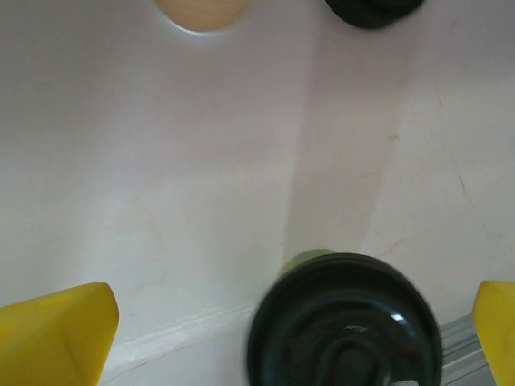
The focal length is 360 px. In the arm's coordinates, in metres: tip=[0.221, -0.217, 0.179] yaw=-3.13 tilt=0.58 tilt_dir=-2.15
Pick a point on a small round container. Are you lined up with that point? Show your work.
Small round container: at (200, 8)
Where the gripper would land: (213, 224)
Offset right in the image ≈ -0.014 m
Offset up in the image ≈ 0.124 m
Image right, in the arm's axes = (cos(yaw), sin(yaw)) = (cos(-3.13), sin(-3.13)) = (-1.000, -0.012)
Image up, in the arm's axes = (-sin(yaw), cos(yaw)) = (0.012, -1.000)
Move = offset right · image right + offset up · image up = -0.014 · (-1.000, -0.012) + 0.124 · (0.012, -1.000) = (0.015, -0.124) m
Goal = tip + move = (0.221, -0.217) + (0.015, -0.124) = (0.236, -0.341) m
Length of the move = √(0.015² + (-0.124)²) = 0.125 m
Lined up (within 0.02 m)? 0.125 ≥ 0.02, so no
